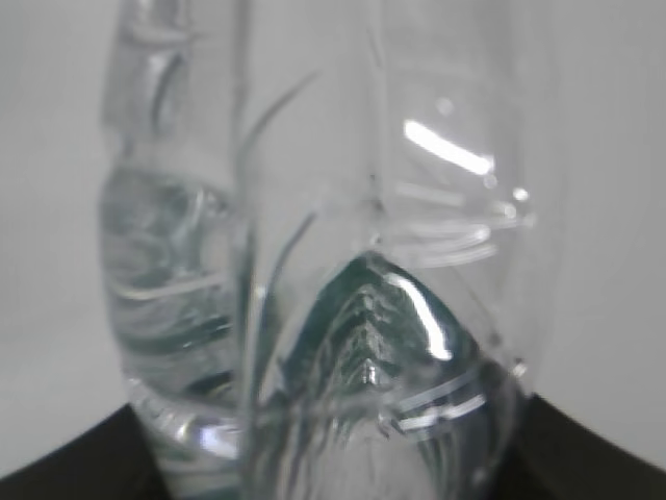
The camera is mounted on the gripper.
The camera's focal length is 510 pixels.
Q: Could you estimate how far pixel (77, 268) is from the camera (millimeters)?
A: roughly 266 mm
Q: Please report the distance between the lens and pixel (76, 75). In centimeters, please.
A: roughly 25.0 cm
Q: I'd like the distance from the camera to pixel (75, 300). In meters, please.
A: roughly 0.267 m
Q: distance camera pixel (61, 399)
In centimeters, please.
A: roughly 26.6 cm
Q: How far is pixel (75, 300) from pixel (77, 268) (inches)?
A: roughly 0.7 in
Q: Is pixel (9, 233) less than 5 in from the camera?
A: no
